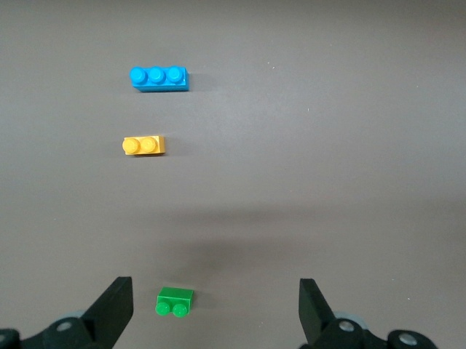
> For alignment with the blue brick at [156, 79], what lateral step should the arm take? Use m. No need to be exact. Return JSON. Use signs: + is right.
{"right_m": -0.13}
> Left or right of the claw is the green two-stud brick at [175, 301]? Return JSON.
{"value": "left"}
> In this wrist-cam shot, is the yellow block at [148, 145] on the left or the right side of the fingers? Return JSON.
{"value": "left"}
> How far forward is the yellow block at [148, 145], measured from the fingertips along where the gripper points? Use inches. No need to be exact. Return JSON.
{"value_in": 13}
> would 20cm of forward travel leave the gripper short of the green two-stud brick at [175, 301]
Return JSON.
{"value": true}
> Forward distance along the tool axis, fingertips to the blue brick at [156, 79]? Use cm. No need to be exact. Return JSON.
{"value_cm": 33}
